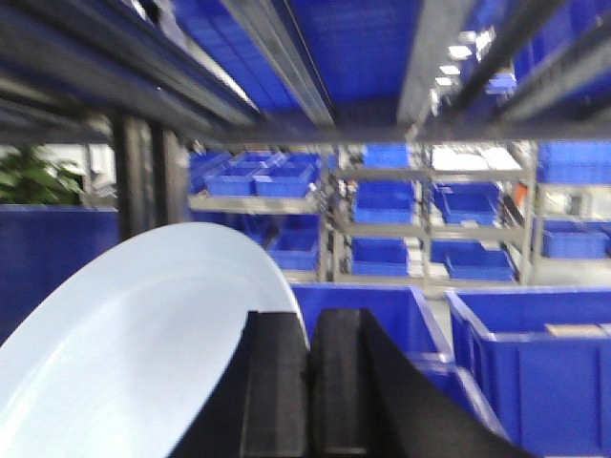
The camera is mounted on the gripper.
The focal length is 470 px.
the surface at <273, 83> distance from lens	30.2 inches
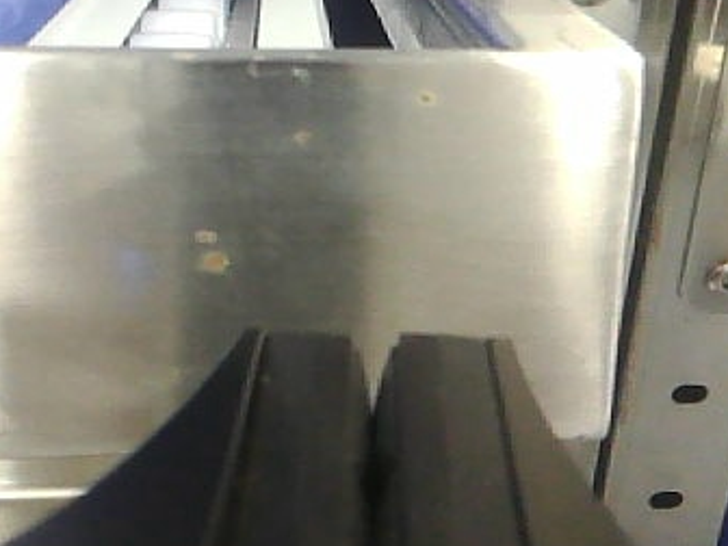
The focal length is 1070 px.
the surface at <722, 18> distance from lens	11.6 inches
